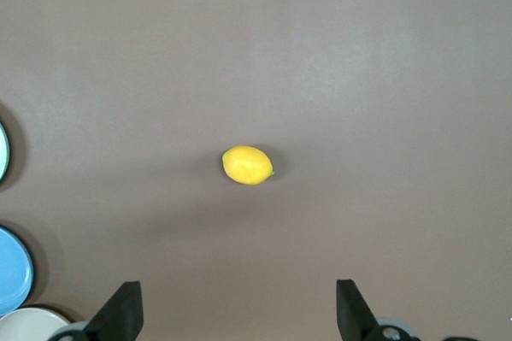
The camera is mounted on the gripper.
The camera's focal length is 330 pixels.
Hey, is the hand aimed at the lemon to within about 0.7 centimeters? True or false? false
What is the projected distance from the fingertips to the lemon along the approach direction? 38.1 centimeters
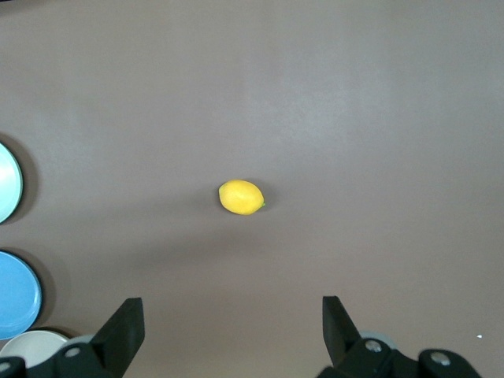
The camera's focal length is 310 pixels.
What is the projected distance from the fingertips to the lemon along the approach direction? 39.7 centimeters
